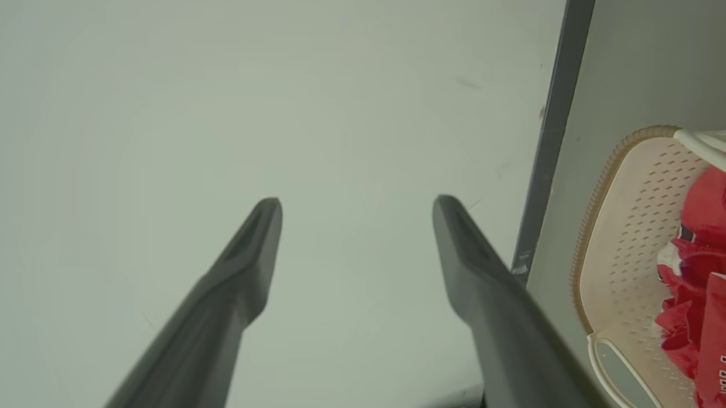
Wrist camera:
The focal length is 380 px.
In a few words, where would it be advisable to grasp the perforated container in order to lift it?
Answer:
By its handle or rim.
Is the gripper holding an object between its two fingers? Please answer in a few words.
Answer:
No, it is empty.
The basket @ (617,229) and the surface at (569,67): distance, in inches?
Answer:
11
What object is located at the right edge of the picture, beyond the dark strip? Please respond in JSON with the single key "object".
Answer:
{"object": "basket"}
